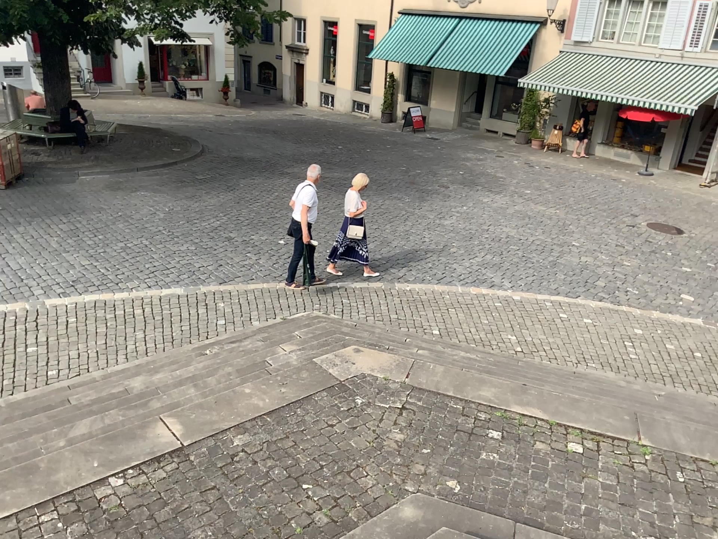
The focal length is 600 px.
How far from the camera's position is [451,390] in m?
4.22

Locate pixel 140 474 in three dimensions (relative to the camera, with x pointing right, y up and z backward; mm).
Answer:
(-1176, -1130, -3291)

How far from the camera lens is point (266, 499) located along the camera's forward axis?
3.12 metres

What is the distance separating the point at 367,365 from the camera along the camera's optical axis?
14.7 feet

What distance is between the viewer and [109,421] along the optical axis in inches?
153

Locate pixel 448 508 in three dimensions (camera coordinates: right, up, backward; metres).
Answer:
(0.48, -1.19, -2.99)

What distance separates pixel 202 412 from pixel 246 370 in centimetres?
69

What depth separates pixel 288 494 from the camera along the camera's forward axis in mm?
3170

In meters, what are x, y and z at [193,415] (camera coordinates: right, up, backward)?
(-1.02, -0.93, -3.82)

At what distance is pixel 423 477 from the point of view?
336 centimetres

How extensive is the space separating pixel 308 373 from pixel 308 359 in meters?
0.22

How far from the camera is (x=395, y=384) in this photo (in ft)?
13.9

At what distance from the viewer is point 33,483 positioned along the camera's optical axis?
3.14 metres

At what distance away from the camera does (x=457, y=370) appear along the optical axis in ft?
14.7
